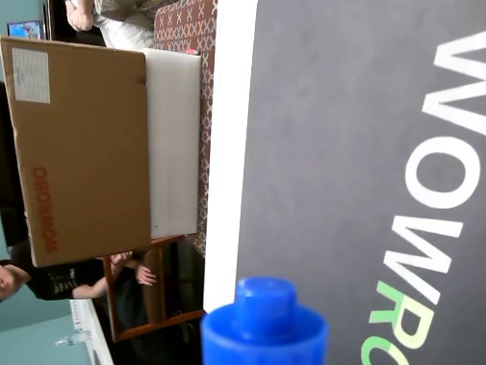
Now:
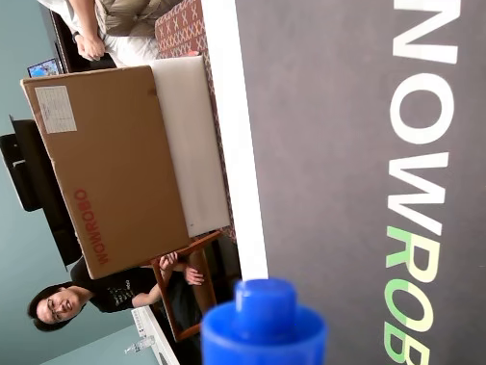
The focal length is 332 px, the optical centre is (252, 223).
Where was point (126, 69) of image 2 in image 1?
[117, 51]
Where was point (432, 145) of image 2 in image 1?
[446, 212]
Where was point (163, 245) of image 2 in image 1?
[122, 243]
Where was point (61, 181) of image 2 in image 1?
[20, 154]
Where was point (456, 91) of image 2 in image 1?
[484, 165]
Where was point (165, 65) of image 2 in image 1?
[159, 57]
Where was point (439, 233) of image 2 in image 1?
[435, 302]
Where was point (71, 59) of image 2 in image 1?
[57, 25]
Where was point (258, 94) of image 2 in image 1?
[262, 113]
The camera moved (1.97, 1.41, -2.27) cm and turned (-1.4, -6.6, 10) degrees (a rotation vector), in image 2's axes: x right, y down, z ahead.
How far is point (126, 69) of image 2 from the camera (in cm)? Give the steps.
Same point in image 1: (117, 51)
Lens distortion: small
Corrected for the turn = (117, 51) rotated by (1.4, 6.6, -10) degrees = (131, 71)
Parallax in x = 131 - 126 = 5 px, too small to triangulate
Depth by eye ≈ 64.0 cm
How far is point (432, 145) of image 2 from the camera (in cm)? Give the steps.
Same point in image 1: (446, 212)
Lens distortion: small
Corrected for the turn = (446, 212) rotated by (1.4, 6.6, -10) degrees = (495, 163)
Parallax in x = 495 - 432 = 63 px
Pixels from centre = 495 - 252 = 243 px
Depth = (focal length · move right - pixels from centre · move ahead) / parallax = (332 · 1.97 - 243 · (-2.27)) / 63 = (654.04 - (-551.61)) / 63 = 1205.65 / 63 = 19.1 cm
